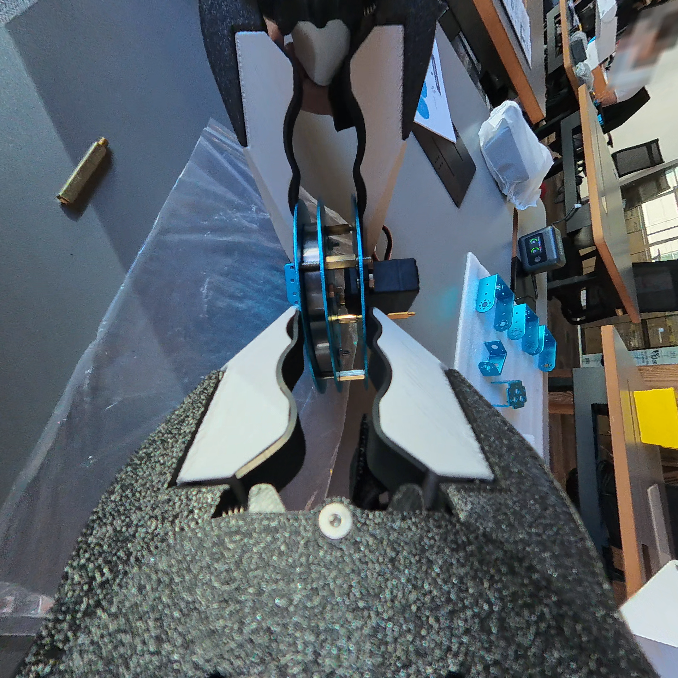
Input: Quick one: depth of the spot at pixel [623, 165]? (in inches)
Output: It's 149.5in away.
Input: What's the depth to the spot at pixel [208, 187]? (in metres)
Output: 0.201m or so.
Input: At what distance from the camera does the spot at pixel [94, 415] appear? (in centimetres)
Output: 14.6cm or so.
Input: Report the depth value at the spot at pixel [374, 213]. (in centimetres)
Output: About 15.1cm from the camera.
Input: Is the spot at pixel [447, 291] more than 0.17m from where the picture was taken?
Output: Yes.
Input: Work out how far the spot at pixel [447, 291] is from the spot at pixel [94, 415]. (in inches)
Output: Just about 14.6in.
